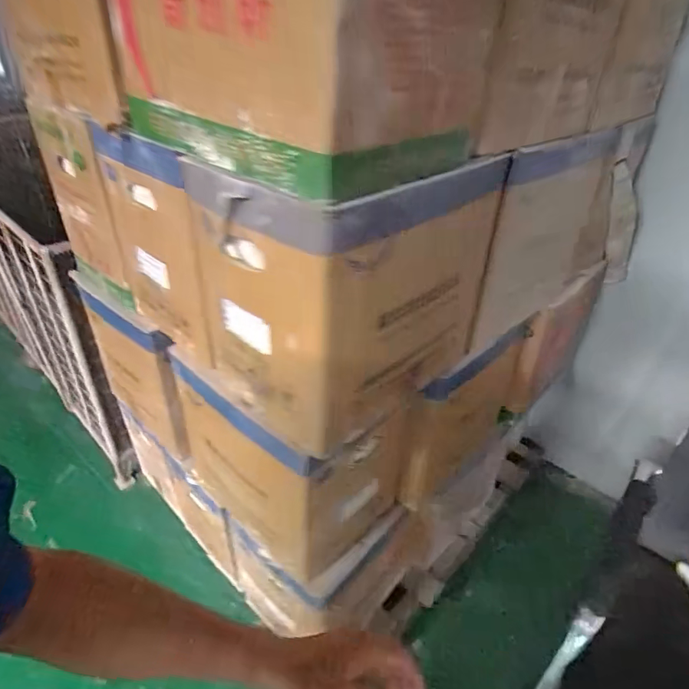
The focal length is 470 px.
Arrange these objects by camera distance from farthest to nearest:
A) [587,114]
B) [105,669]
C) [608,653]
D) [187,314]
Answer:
[608,653]
[587,114]
[187,314]
[105,669]

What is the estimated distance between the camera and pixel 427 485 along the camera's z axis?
1.141 meters

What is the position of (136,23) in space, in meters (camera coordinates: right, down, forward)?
(-0.249, -0.386, 0.566)

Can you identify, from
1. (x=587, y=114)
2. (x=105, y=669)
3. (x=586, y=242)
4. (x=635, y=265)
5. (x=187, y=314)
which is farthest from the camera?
(x=635, y=265)

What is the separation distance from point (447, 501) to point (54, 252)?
1198mm

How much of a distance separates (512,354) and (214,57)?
2.885 feet

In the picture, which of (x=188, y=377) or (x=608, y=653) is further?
(x=608, y=653)

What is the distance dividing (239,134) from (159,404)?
31.23 inches

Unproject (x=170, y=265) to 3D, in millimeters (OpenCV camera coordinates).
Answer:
(-296, -135, 801)

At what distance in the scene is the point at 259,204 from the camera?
55.4cm

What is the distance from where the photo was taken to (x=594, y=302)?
147.0 cm

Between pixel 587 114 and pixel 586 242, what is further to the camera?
pixel 586 242

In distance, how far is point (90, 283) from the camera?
1107 millimetres

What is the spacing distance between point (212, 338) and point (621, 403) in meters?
1.360

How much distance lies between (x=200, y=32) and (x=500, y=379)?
3.070 ft

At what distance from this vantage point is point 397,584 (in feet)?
4.291

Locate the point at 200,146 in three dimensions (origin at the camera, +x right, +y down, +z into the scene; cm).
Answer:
(-18.0, -24.8, 58.9)

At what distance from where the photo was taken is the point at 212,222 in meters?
0.629

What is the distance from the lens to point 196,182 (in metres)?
0.624

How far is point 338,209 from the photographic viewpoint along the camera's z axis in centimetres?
49.9

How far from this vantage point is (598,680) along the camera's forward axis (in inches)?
41.71

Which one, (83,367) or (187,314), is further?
(83,367)

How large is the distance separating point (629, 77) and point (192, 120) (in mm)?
919
